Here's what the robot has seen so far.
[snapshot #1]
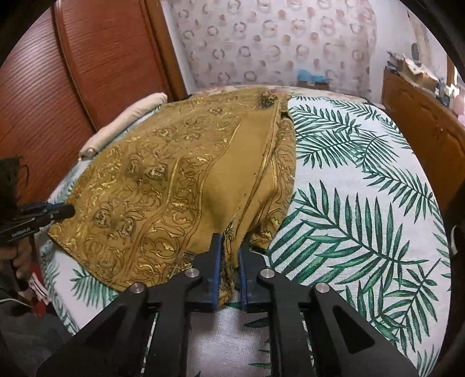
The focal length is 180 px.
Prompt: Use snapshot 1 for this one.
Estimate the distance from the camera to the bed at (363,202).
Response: 5.1 inches or so.

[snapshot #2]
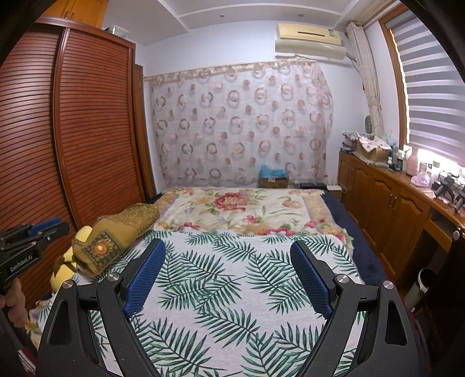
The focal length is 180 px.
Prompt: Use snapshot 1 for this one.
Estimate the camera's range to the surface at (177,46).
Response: Depth: 63.9 inches.

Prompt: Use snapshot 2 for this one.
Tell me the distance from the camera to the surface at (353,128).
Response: 69.0 inches.

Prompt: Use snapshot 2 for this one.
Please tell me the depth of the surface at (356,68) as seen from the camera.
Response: About 56.2 inches from the camera.

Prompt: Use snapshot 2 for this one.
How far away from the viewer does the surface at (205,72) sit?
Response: 71.2 inches or so.

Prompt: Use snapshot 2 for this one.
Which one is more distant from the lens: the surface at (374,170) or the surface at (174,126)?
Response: The more distant is the surface at (174,126).

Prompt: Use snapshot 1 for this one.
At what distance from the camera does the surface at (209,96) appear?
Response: I'd estimate 12.8 inches.

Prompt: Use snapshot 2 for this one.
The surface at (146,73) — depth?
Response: It's 74.0 inches away.

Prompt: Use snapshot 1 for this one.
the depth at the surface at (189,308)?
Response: The depth is 2.5 inches.

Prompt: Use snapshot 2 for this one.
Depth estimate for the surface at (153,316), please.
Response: The surface at (153,316) sits about 9.6 inches away.

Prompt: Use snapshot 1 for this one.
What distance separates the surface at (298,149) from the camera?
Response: It's about 7.7 inches away.

